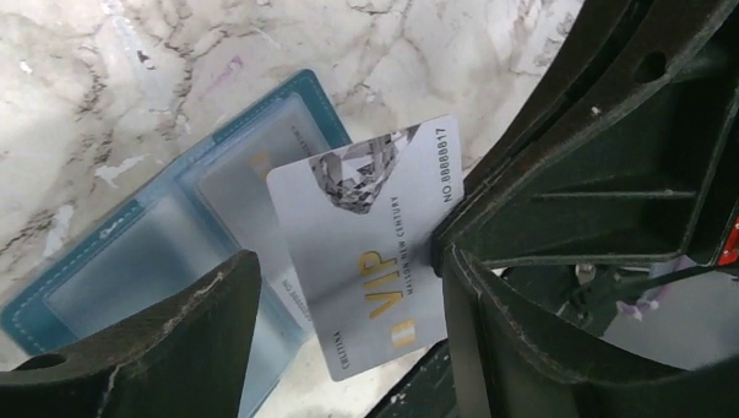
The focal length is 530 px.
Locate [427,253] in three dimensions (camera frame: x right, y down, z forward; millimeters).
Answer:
(18, 14, 166)

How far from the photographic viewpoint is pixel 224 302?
0.364 feet

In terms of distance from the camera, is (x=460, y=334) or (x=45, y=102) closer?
(x=460, y=334)

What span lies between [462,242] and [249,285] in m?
0.06

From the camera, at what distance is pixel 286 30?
0.795 feet

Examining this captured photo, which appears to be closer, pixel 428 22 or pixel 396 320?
pixel 396 320

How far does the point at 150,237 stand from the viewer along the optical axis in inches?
8.09

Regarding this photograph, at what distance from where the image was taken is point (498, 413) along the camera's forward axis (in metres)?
0.09

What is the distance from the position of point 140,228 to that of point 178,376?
13.3 cm

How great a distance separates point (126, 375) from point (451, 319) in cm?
8.1

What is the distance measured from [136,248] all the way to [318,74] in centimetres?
11.4

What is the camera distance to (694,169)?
154mm

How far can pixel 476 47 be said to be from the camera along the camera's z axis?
330mm

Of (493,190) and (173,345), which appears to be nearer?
(173,345)

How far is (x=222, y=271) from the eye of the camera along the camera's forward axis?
0.12 metres

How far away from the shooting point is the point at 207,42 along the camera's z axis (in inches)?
8.60

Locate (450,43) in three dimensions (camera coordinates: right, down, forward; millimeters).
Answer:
(48, -99, 314)

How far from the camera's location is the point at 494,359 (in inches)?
3.51

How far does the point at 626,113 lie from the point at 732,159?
38 millimetres

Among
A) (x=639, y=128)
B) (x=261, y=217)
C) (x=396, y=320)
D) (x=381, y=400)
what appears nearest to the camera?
(x=639, y=128)

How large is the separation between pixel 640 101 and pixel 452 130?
5.0cm

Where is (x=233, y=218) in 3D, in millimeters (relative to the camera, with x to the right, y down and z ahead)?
(-55, 4, 217)

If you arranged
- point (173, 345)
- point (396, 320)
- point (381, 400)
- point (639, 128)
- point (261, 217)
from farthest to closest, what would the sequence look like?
point (381, 400)
point (261, 217)
point (396, 320)
point (639, 128)
point (173, 345)
